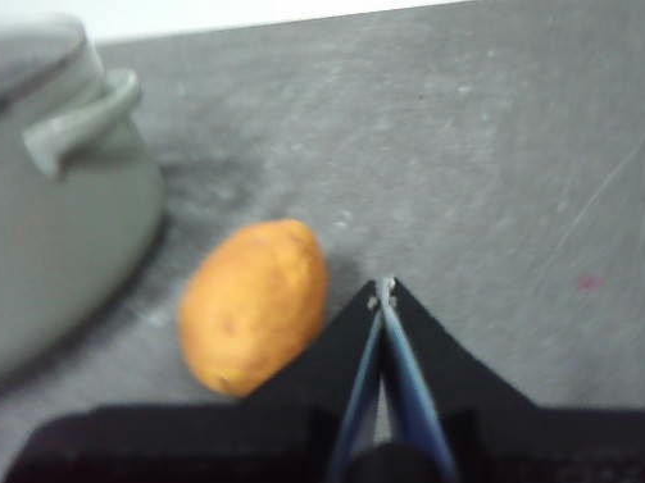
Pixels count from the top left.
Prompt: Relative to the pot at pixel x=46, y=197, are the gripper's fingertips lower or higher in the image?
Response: lower

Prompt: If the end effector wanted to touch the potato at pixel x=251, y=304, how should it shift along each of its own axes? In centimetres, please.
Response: 5.8 left; 7.0 down; 10.4 forward

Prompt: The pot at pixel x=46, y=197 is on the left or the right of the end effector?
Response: left

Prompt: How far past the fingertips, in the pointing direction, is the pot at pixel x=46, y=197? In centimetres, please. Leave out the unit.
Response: 15.3

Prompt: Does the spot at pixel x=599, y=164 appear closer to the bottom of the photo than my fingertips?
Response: no

